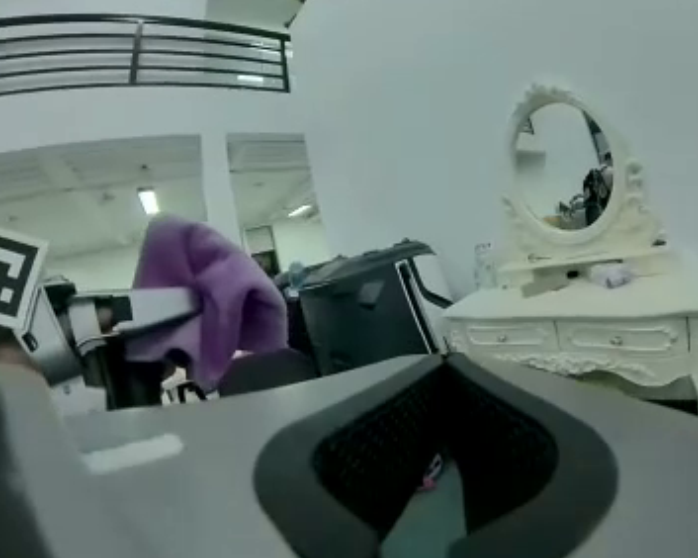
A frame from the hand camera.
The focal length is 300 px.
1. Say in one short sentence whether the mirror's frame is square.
No, the mirror's frame is oval.
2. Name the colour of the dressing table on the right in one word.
White
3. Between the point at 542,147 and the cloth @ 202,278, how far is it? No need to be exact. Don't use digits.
One hundred thirty-two centimetres
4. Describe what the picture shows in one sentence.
A robotic arm on the left holds a purple cloth above a grey surface, with a dark bin and an ornate dressing table with a mirror against the wall behind.
